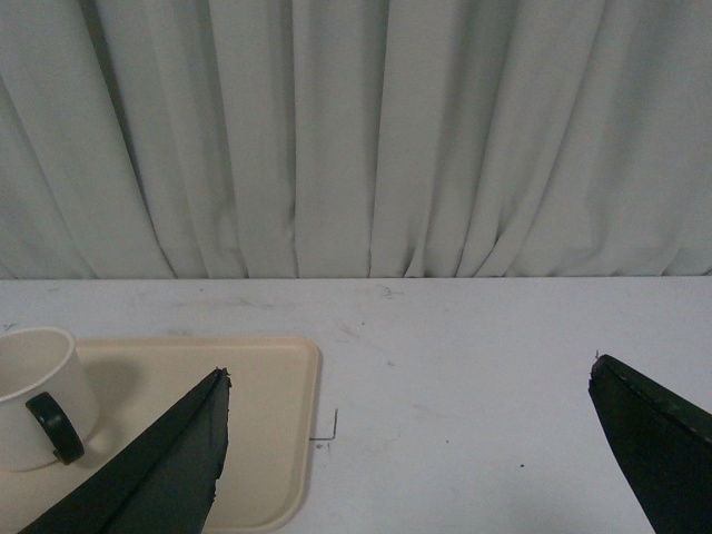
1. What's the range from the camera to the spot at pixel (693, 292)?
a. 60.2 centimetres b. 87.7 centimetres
a.
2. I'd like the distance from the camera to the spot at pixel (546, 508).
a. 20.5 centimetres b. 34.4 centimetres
b.
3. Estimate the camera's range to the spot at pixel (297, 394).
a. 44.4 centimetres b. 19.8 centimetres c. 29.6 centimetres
a.
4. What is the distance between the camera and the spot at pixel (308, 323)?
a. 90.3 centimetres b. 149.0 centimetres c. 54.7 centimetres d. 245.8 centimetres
c.
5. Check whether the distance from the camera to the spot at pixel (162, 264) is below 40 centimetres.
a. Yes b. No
b.
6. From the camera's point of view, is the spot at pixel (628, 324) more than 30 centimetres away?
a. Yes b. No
a.
